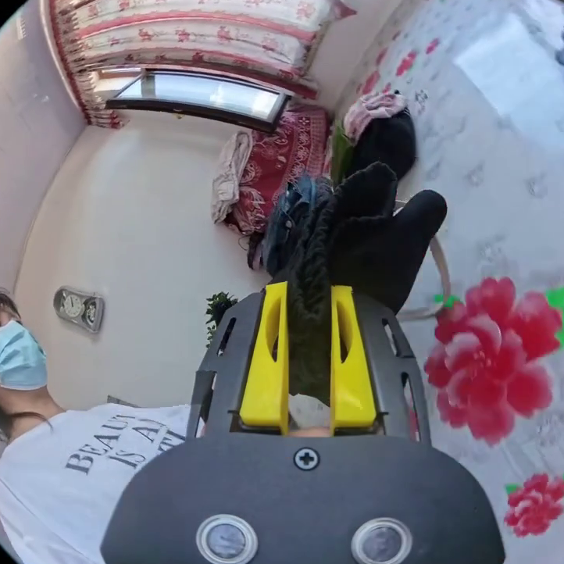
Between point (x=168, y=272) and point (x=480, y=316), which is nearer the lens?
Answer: point (x=480, y=316)
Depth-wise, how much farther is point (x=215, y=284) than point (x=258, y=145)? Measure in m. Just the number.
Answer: 0.3
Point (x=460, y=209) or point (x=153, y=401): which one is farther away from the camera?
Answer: point (x=153, y=401)
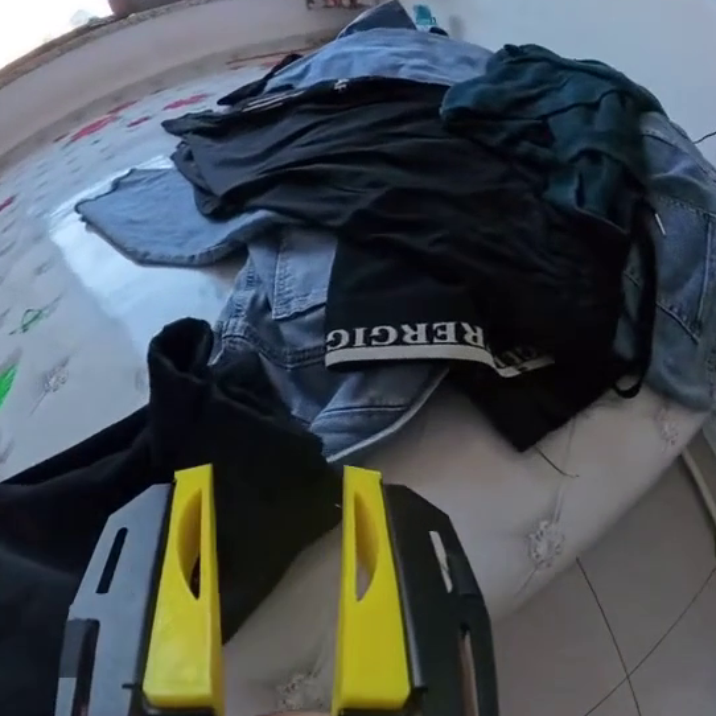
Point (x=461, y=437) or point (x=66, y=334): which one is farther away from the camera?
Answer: point (x=66, y=334)
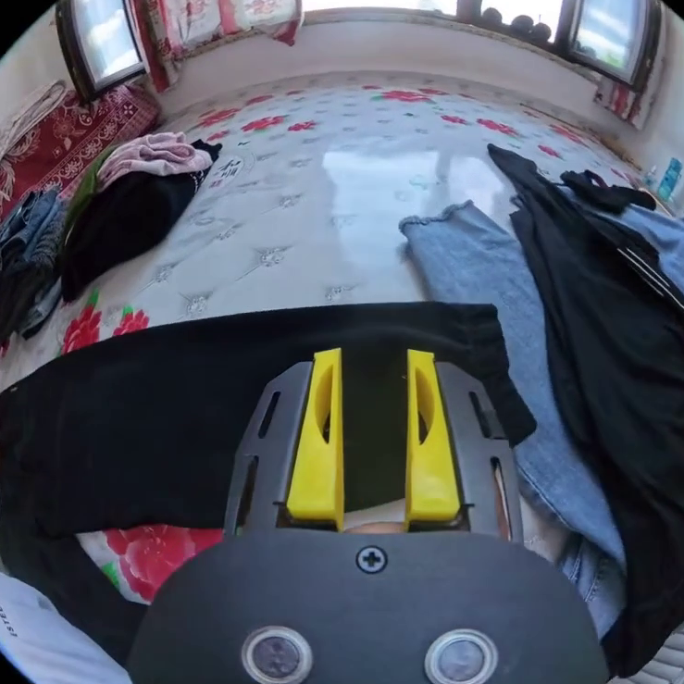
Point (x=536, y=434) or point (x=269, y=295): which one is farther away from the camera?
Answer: point (x=269, y=295)
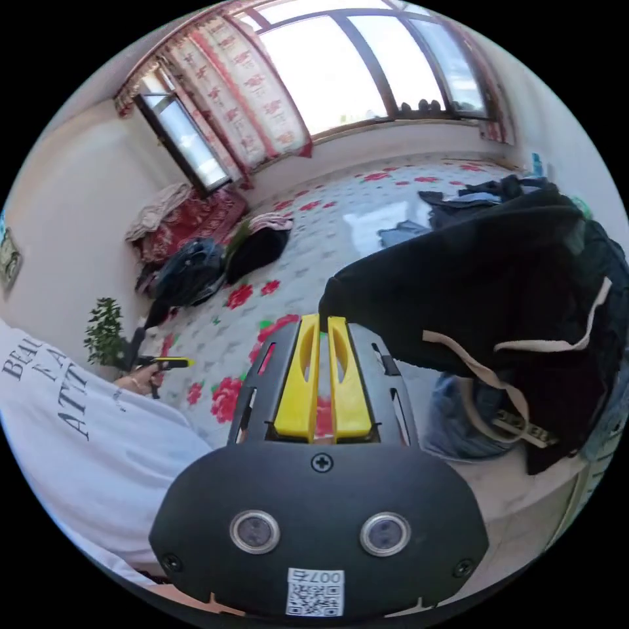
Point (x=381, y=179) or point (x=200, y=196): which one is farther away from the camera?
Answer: point (x=200, y=196)
